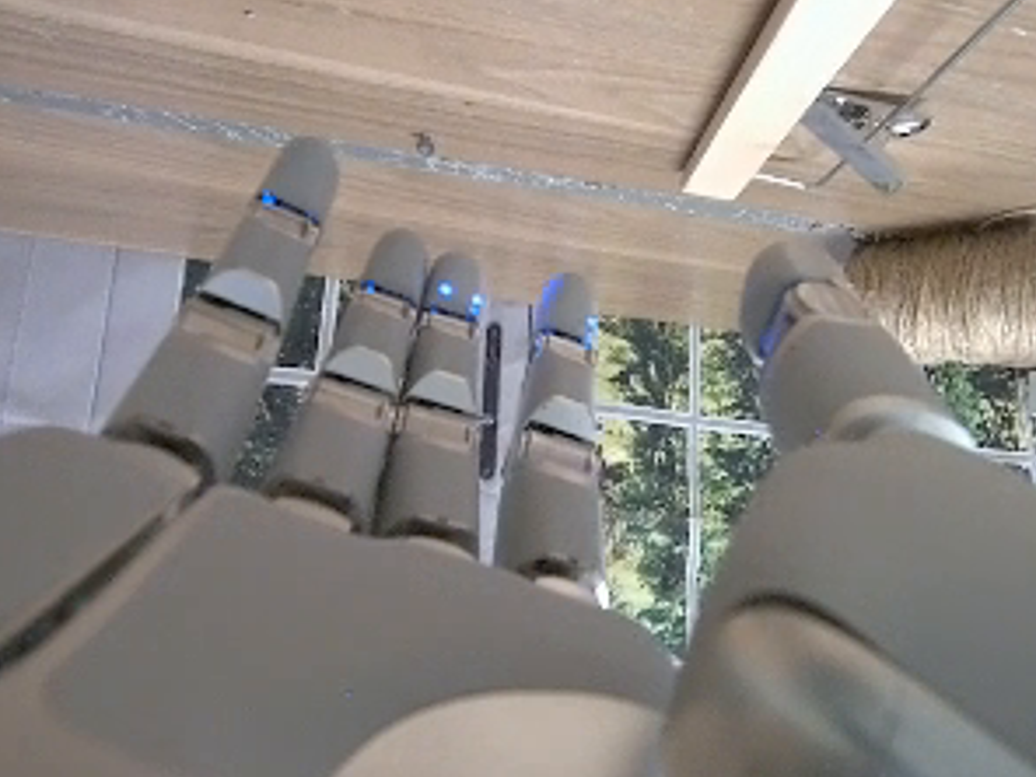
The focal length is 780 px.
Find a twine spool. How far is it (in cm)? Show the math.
Location: (953, 281)
Edge pixels: (943, 228), (962, 363)
Apparent span = √((962 - 943)² + (363 - 228)²) = 136 px
True span ≈ 7.3 cm
Depth = focal length · true span / apparent span = 780 · 7.3 / 136 = 41.9 cm
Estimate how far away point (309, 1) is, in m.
0.284
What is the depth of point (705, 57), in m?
0.303
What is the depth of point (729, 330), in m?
0.744
